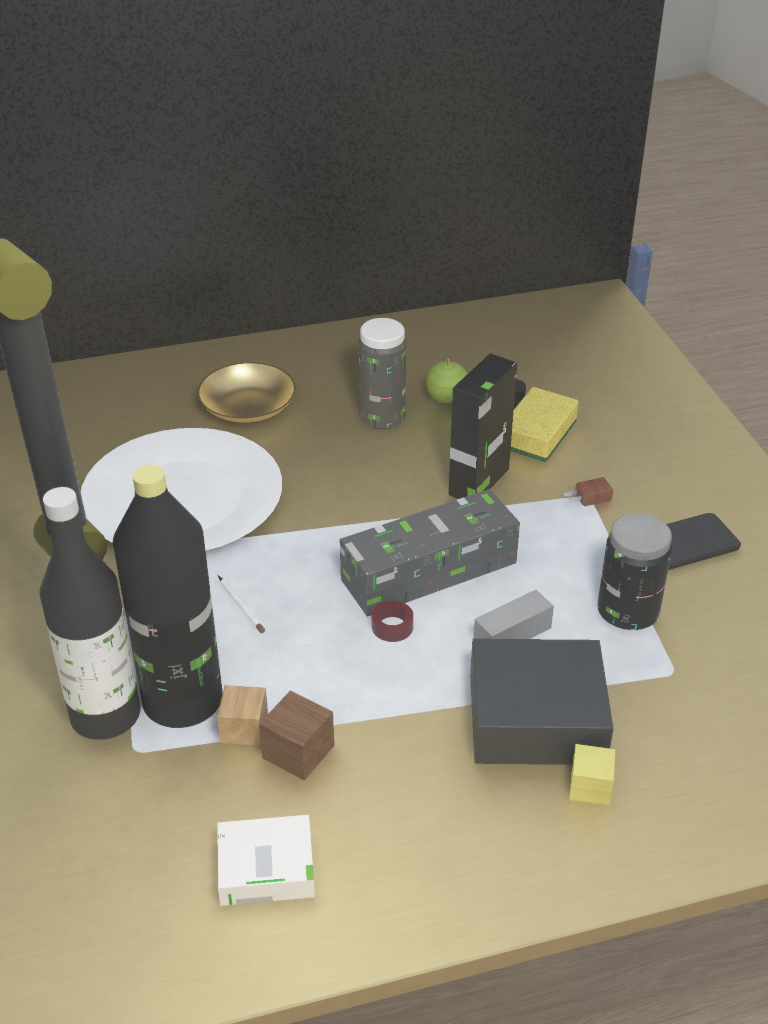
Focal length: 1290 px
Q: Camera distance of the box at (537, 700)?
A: 4.3ft
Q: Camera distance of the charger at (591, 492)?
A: 5.4ft
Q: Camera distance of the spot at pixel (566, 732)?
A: 4.3ft
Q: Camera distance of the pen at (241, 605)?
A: 4.9ft
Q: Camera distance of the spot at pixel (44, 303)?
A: 3.7ft
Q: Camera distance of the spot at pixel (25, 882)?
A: 4.0ft
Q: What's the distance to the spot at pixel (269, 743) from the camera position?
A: 4.3ft
